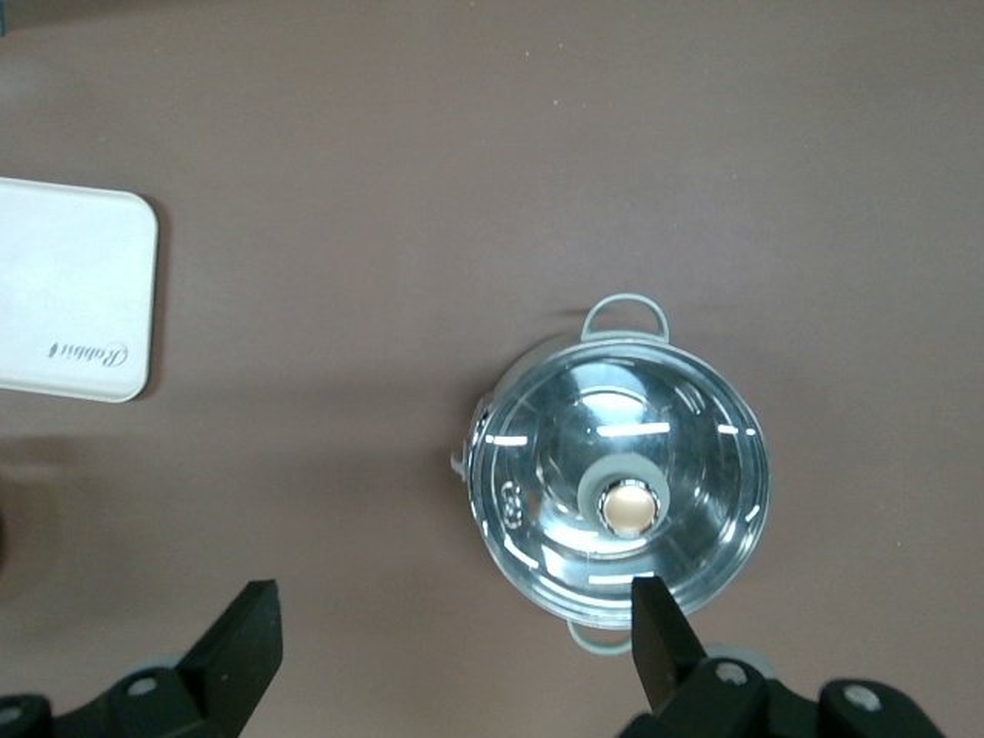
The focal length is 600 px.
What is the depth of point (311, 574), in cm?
64.5
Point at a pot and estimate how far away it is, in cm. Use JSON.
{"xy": [615, 494], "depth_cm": 43.2}
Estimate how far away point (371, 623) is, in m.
0.647
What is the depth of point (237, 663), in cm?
12.3
